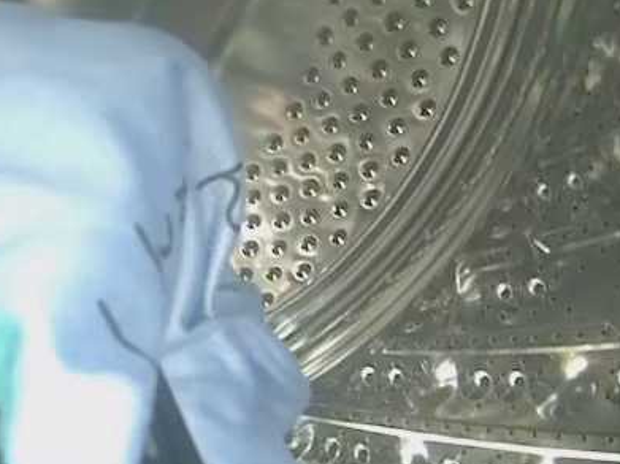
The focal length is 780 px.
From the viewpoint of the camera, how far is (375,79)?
37.9 cm

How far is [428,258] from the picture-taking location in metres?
0.411

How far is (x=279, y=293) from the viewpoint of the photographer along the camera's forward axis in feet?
1.325

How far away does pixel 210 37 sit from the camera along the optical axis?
34.1 cm

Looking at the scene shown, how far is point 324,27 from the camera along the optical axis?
0.360m

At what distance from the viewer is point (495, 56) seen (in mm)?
390

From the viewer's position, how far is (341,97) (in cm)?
37.6
